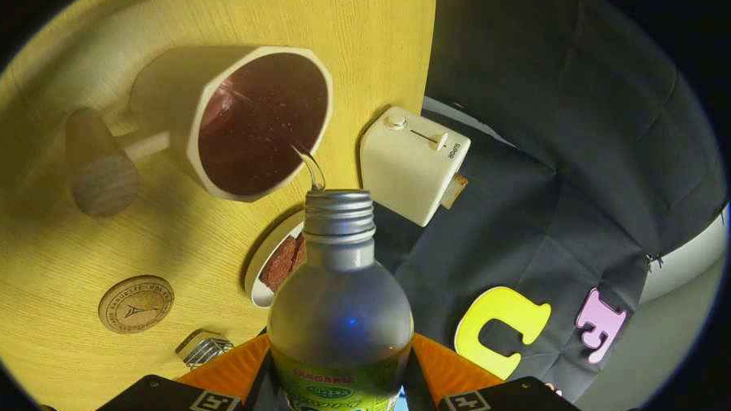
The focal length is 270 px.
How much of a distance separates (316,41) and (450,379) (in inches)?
13.49

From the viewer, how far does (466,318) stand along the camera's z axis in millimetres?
642

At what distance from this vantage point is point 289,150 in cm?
15.3

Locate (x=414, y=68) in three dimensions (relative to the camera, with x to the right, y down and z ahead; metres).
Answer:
(0.114, -0.353, 0.511)

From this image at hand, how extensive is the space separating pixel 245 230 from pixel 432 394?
1.033ft

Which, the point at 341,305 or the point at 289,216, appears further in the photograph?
the point at 289,216

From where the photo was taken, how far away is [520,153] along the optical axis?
905 mm

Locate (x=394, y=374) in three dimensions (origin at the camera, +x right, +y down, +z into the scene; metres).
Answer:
(0.015, 0.084, 0.093)

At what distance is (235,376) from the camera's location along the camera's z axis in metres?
0.078

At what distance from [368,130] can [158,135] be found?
1.347ft

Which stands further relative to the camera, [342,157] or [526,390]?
[342,157]

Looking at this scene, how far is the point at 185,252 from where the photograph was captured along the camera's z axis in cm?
23.6

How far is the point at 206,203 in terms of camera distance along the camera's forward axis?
0.236 m

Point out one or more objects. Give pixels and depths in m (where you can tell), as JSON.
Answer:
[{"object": "pale yellow wooden table", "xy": [63, 269]}, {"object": "small shiny metal clip", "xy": [202, 349], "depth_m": 0.270}, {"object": "wooden knob handle", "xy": [104, 171]}, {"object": "brown slice", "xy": [277, 261]}, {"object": "dark printed emblem", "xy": [135, 303], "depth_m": 0.175}]

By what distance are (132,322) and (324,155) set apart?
0.373m

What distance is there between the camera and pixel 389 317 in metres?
0.093

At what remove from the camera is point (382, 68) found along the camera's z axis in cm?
39.9

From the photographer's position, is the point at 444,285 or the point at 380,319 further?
the point at 444,285
